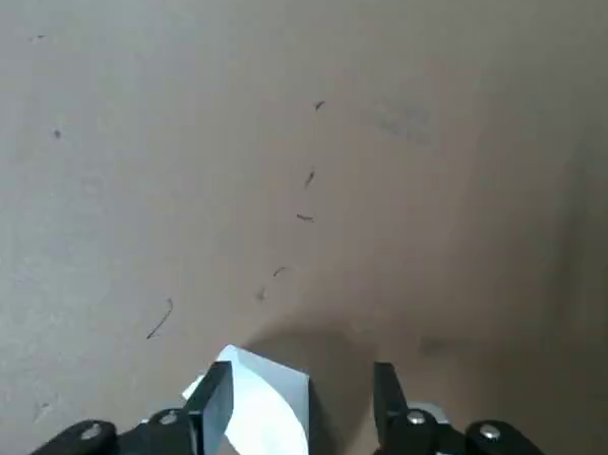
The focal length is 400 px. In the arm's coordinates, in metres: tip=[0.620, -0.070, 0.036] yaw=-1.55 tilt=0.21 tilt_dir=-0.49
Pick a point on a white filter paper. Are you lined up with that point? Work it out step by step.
White filter paper: pixel (267, 411)
Going straight down, the gripper lands at: (302, 359)
Offset right in the image: about -0.014 m
Offset up in the image: about -0.014 m
Image right, in the arm's axes = (cos(yaw), sin(yaw)) = (cos(-1.55), sin(-1.55)) = (0.021, -1.000)
Image up, in the arm's axes = (-sin(yaw), cos(yaw)) = (1.000, 0.021)
Move = offset right * image right + offset up * image up = -0.014 * (0.021, -1.000) + (-0.014) * (1.000, 0.021) = (-0.014, 0.014) m
Target = tip + move = (0.620, -0.070) + (-0.014, 0.014) = (0.606, -0.056) m
Distance to move = sqrt((-0.014)^2 + 0.014^2) = 0.01980 m
Lined up (within 0.02 m)? 0.01980 < 0.02, so yes
